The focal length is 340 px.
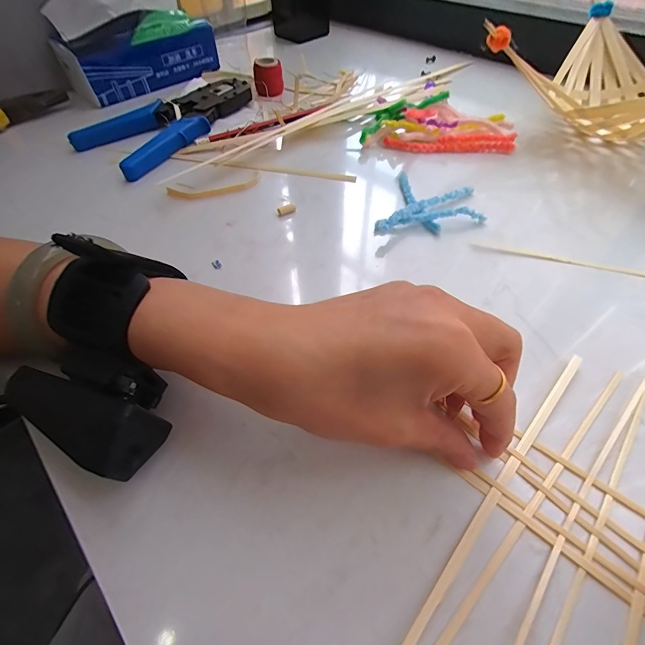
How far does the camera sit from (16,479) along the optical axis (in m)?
0.955

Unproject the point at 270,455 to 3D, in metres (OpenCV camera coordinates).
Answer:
(-0.025, 0.065, 0.166)

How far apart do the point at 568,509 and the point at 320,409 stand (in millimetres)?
123

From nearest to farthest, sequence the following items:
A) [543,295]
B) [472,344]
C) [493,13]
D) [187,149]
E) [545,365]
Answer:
[472,344]
[545,365]
[543,295]
[187,149]
[493,13]

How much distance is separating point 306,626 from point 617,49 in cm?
57.6

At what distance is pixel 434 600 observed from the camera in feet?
0.422

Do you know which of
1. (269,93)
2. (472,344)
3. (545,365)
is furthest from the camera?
(269,93)

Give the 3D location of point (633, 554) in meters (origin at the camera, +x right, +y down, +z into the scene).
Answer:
(0.127, 0.095, 0.139)

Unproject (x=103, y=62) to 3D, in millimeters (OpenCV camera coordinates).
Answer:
(-248, -295, 385)

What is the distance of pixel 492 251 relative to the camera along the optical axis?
250mm

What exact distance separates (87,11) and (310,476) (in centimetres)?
54.1

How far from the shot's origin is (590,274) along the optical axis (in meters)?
0.233

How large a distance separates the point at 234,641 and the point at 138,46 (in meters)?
0.564

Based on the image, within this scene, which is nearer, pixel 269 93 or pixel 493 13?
pixel 269 93

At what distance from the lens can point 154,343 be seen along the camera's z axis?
132mm

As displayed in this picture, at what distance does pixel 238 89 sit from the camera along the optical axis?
389mm

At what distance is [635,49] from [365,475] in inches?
20.68

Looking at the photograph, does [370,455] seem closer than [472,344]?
No

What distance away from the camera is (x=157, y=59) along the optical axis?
0.422m

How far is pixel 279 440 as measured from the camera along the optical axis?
0.555 ft

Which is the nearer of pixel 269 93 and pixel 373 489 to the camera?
pixel 373 489

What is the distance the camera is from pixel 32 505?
0.965 metres

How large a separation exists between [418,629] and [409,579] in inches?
0.60
